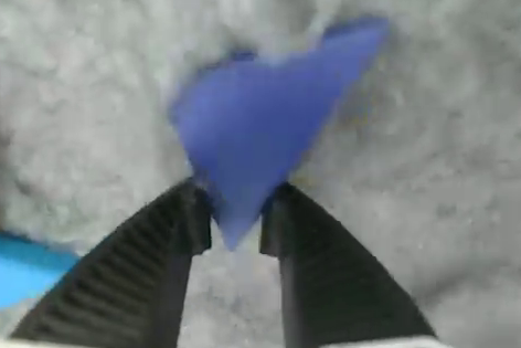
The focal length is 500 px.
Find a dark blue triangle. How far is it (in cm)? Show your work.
Position in the image: (264, 109)
Endpoints: (213, 64), (313, 138)
Size in pixels = sqrt((313 - 213)^2 + (138 - 64)^2) = 124 px
Real size ≈ 2.7 cm
Distance = focal length * real size / size in pixels = 500 * 2.7 / 124 = 10.9 cm
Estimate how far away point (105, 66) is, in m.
0.11
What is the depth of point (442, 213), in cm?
12.4
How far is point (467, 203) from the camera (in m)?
0.12
